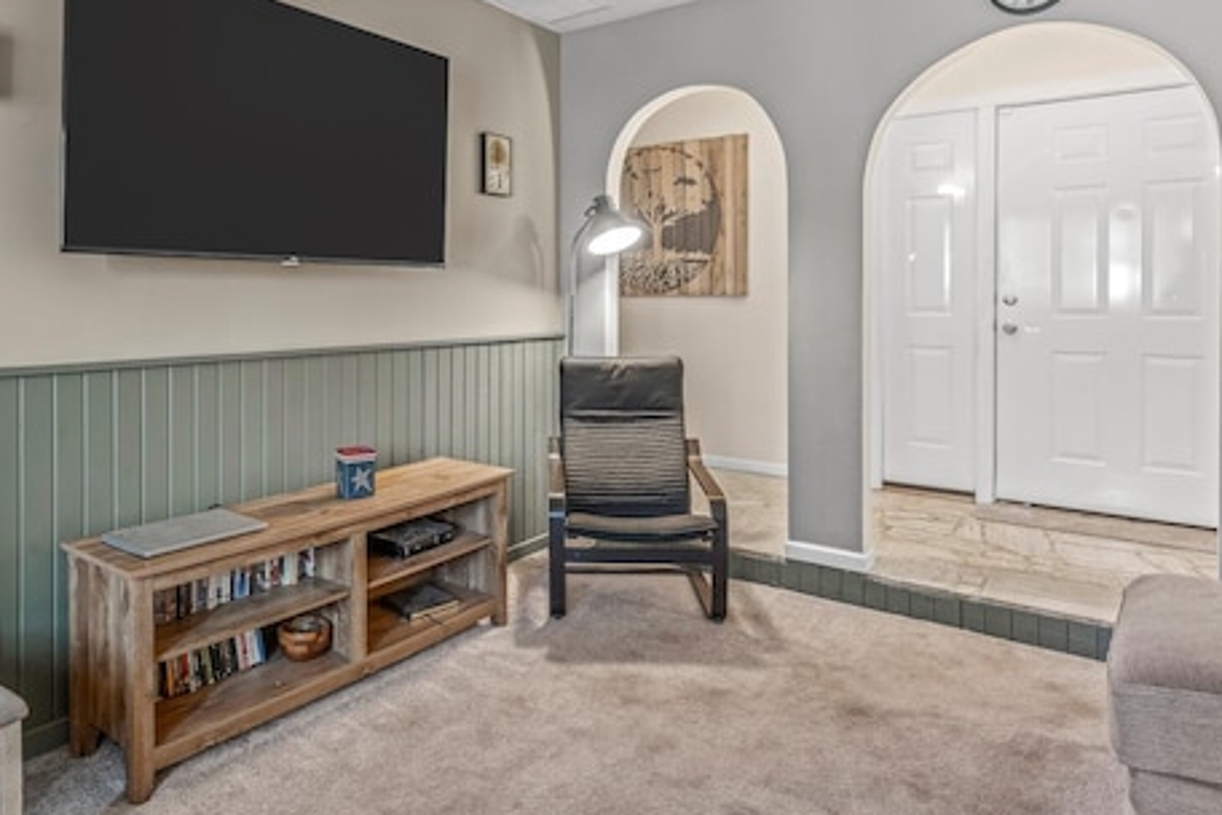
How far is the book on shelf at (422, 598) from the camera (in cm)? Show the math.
Edges: (384, 601), (460, 602)
True size ≈ 26.2 cm
Apparent size = sqrt((460 - 384)^2 + (602 - 601)^2) = 76 px
Focal length ≈ 860 px
Distance from the camera = focal length * true size / apparent size = 860 * 26.2 / 76 = 296.5 cm
